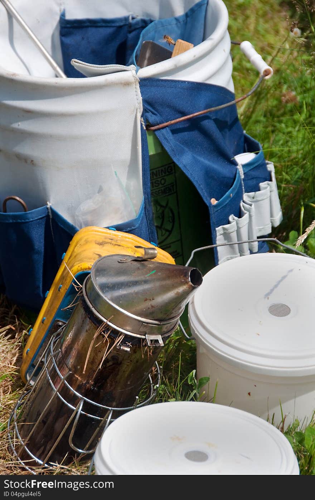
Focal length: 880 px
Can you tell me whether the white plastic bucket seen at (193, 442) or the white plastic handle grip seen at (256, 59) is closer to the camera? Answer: white plastic bucket
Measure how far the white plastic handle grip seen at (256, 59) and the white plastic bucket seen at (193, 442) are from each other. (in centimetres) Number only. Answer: 57.1
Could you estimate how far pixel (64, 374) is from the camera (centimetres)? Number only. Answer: 97.6
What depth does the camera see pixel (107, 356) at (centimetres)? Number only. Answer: 94.3
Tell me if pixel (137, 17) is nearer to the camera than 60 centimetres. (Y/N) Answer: N
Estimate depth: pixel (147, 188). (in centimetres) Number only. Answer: 111.5
